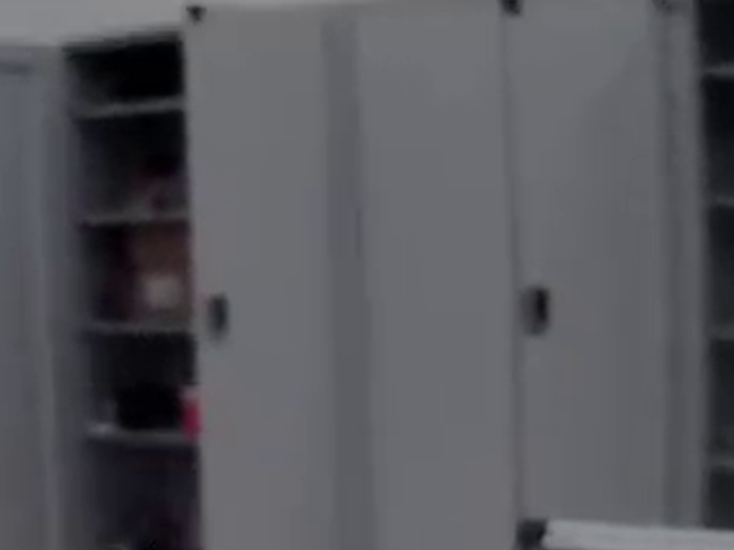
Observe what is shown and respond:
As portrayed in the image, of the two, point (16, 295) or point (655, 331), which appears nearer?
point (655, 331)

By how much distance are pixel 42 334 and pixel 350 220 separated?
1.06 metres

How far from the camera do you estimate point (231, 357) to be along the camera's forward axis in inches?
149.17

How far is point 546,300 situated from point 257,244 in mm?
787

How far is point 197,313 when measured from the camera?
376.4cm

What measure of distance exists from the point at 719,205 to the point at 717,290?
24.8cm

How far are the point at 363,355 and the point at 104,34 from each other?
4.179 feet

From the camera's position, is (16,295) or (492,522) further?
(16,295)

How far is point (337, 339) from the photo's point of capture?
399.9 cm

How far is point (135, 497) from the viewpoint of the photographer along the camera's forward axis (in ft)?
15.29

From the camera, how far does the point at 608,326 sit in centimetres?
367.1

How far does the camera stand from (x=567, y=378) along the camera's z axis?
3.73m

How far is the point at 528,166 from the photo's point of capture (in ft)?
12.29

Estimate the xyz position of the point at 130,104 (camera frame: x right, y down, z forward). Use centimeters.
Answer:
(-72.7, -53.7, 439.0)

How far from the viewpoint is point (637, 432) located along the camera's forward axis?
364.2 cm

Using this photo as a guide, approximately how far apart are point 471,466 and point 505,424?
155 millimetres

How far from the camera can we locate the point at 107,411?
455.7 centimetres

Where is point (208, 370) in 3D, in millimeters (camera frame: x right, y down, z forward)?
(-417, 251, 3747)

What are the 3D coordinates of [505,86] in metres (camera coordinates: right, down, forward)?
(0.374, -0.506, 3.762)

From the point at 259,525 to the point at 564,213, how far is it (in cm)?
118.4
